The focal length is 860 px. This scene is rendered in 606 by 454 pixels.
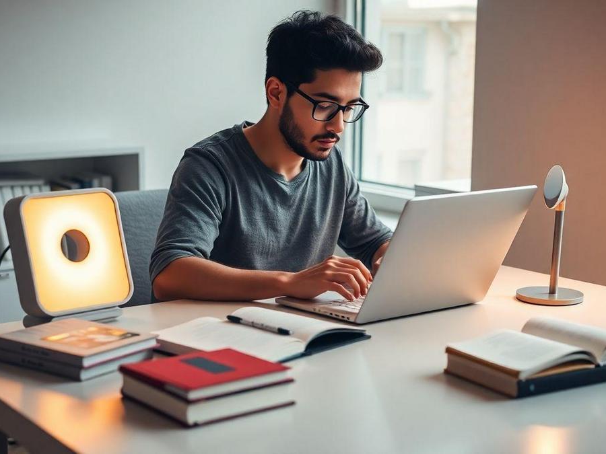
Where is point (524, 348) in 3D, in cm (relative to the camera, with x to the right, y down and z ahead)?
(36, 19, 138)

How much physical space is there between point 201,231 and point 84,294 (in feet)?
1.20

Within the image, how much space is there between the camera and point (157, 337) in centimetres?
151

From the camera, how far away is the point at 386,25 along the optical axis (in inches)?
159

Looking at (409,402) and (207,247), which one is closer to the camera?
(409,402)

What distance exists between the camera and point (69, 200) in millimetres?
1746

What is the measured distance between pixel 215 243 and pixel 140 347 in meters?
0.79

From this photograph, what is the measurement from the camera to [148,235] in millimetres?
2297

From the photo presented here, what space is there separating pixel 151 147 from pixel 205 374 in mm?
2454

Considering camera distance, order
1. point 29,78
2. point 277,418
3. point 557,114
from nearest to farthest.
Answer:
point 277,418 → point 557,114 → point 29,78

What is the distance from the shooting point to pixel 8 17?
3137 mm

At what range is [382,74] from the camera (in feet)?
13.3

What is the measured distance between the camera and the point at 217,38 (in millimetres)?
3633

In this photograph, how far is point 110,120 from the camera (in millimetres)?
3414

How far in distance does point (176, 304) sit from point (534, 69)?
4.82 feet

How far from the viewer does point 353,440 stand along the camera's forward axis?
112 cm

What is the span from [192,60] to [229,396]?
8.54 feet

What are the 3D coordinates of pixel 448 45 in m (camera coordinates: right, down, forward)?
(0.99, -1.23, 5.84)

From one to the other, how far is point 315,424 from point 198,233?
2.96 ft

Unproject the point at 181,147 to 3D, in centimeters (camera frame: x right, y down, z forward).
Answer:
(-51, -33, 360)

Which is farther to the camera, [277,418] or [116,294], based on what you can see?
[116,294]

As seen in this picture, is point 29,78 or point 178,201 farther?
point 29,78

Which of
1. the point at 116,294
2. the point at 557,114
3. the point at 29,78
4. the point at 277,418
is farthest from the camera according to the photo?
the point at 29,78
